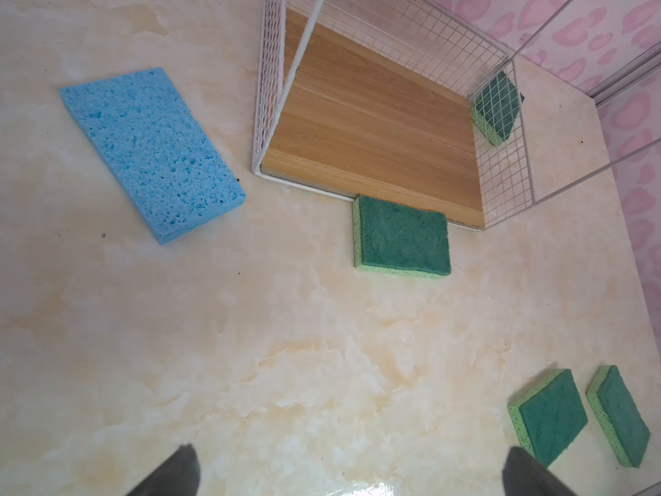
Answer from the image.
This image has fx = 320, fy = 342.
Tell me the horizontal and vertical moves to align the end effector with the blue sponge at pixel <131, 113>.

left 0.168 m; up 0.086 m

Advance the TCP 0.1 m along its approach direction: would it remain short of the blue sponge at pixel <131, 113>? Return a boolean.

true

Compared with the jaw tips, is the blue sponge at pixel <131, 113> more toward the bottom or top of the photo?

top

